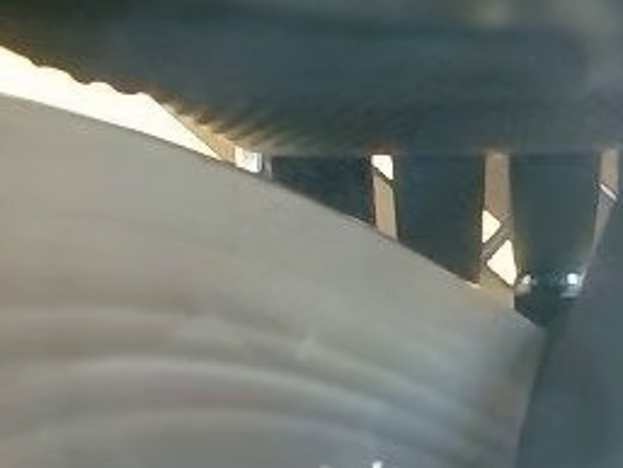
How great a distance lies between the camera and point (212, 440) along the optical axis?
11.0 centimetres

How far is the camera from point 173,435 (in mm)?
110

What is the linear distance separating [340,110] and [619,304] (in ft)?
0.101

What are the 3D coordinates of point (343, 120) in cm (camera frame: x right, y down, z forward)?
(0.3, -1.0, 7.3)

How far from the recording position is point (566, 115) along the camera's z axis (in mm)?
64

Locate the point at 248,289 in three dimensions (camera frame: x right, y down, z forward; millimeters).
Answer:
(-8, 8, 107)

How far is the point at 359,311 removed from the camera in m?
0.108

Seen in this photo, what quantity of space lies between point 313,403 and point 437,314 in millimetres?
22

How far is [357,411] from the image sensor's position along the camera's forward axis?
0.111 meters

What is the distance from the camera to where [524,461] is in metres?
0.083

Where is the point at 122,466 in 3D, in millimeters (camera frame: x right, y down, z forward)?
(-25, 32, 109)

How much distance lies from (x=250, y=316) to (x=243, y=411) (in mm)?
14

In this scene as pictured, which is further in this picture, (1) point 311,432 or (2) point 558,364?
(1) point 311,432

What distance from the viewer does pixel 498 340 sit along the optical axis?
109 millimetres

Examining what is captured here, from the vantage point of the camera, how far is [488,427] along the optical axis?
10.9 cm

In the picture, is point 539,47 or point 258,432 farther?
point 258,432

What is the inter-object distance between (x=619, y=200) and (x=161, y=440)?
7.4 centimetres

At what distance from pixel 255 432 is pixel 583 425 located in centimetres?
5.5

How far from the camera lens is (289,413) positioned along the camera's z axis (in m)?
0.111

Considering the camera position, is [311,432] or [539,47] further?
[311,432]
